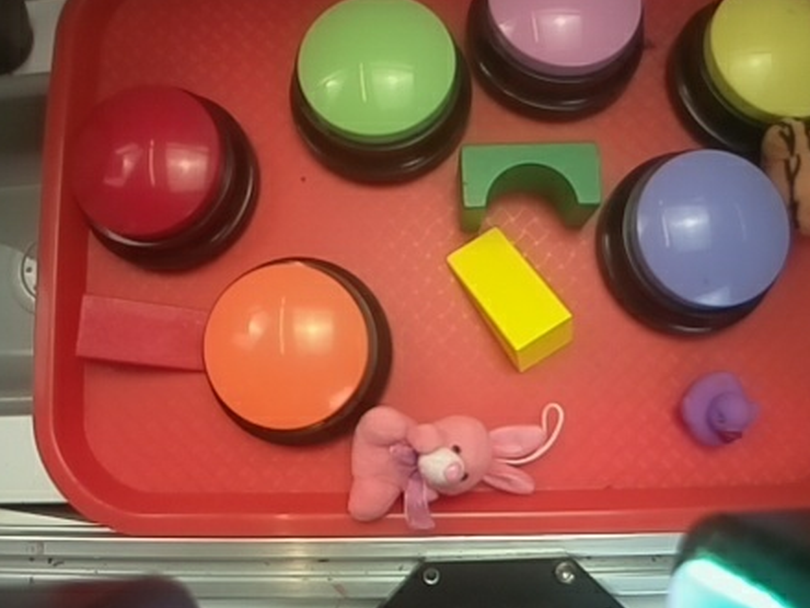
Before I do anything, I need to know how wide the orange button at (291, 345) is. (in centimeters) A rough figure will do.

8

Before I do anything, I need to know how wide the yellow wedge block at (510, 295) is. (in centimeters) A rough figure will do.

3

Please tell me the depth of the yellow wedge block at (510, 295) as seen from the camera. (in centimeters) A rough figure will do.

28

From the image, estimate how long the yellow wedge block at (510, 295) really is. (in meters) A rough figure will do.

0.07

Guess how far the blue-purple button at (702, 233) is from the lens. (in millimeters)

262

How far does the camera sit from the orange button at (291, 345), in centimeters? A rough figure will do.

26

